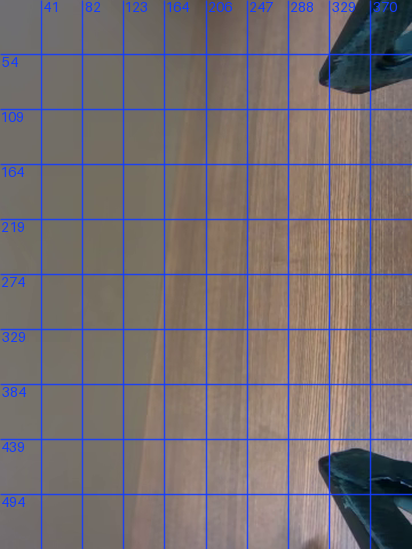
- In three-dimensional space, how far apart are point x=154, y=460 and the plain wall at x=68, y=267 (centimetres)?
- 30.5 cm
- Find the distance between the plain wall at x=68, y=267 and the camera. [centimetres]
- 54.1 cm
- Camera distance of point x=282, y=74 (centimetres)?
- 43.0 cm
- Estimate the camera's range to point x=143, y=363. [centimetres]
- 59.3 cm
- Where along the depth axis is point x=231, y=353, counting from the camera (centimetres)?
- 42.5 cm
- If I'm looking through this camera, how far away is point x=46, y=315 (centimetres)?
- 52.0 cm
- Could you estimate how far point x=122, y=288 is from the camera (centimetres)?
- 58.3 cm
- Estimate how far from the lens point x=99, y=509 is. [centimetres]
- 54.0 cm
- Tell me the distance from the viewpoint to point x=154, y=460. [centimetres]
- 54.0 cm
